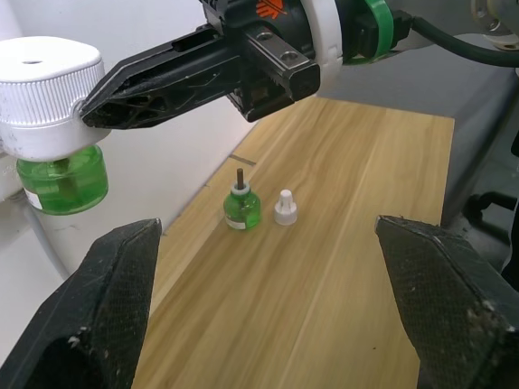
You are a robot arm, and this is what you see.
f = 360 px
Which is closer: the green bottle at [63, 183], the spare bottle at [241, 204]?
The green bottle.
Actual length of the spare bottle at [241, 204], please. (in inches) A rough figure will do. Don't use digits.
Three inches.
